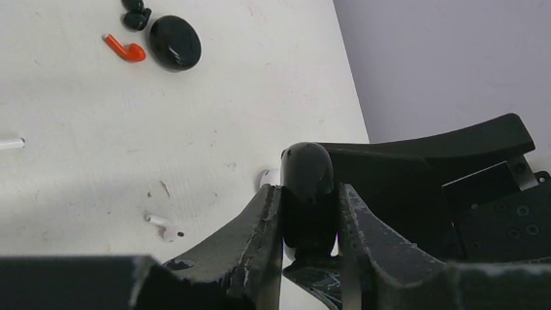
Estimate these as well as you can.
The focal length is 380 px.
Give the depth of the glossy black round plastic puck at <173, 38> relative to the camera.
Approximately 32.8 centimeters.
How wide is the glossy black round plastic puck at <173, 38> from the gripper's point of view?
Approximately 4.8 centimeters.
